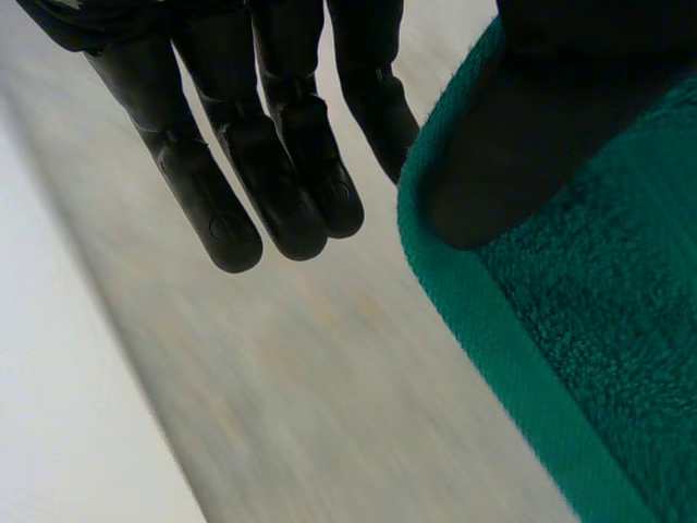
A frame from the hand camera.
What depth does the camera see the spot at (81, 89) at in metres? about 0.672 metres
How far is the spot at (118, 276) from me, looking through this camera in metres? about 0.613 metres
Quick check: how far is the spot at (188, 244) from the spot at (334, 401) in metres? about 0.303 metres
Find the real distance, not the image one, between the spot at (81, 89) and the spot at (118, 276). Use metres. about 0.314 metres
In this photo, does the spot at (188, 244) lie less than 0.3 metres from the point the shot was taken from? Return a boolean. false
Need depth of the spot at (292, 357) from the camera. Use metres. about 0.580 metres
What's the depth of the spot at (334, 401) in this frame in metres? about 0.566 metres
